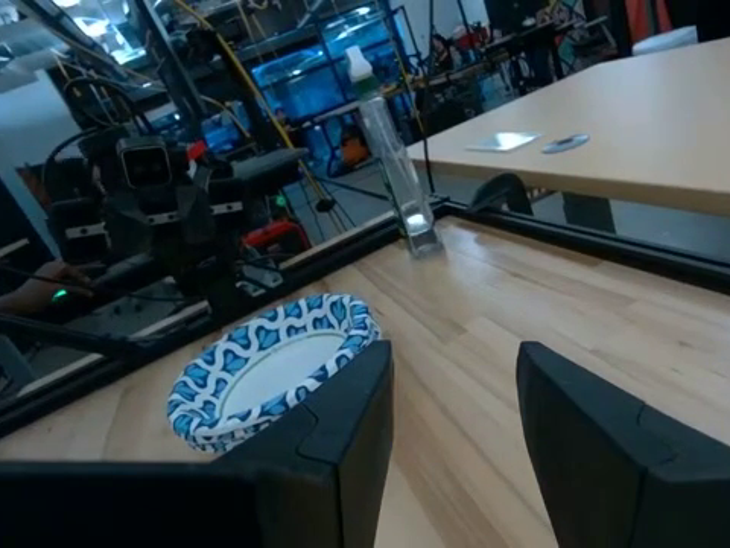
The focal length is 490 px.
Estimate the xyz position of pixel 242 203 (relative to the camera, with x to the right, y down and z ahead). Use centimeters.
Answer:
(-13.7, -8.0, 57.4)

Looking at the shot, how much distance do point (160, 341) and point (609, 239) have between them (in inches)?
23.25

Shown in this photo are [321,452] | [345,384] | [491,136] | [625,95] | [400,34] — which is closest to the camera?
[321,452]

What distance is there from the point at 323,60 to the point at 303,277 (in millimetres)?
5002

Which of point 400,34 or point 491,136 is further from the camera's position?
point 400,34

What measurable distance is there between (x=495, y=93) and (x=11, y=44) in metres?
4.264

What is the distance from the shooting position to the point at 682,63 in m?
0.987

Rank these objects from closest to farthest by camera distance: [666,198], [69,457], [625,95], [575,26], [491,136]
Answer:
[666,198] < [69,457] < [625,95] < [491,136] < [575,26]

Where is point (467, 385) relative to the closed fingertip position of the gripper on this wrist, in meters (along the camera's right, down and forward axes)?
(0.061, 0.069, 0.274)

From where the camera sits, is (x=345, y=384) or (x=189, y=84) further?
(x=189, y=84)

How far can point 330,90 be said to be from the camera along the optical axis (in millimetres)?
5301

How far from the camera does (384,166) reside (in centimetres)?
62.3

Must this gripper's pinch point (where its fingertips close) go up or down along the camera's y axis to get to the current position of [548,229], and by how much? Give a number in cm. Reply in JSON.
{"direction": "up", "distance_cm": 7.1}

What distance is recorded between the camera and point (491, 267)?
55.4cm

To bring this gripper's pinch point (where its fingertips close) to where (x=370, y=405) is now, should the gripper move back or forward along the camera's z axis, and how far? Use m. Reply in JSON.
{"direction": "back", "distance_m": 0.033}

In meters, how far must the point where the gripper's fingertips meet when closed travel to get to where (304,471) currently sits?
0.058

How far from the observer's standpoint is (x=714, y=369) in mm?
292

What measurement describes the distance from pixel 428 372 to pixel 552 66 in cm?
458.6

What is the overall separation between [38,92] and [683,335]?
18.955ft

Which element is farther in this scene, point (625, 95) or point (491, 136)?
point (491, 136)

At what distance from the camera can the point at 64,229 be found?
0.504 m

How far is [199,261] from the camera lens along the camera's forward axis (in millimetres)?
697

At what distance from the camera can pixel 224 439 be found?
34.4 centimetres

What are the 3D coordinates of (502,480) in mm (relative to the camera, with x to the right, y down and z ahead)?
(82, 123, 288)

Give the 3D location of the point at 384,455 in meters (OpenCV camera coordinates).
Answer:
(0.004, 0.033, 0.091)

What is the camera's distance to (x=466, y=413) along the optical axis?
1.160ft

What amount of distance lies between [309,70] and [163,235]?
510.7 centimetres
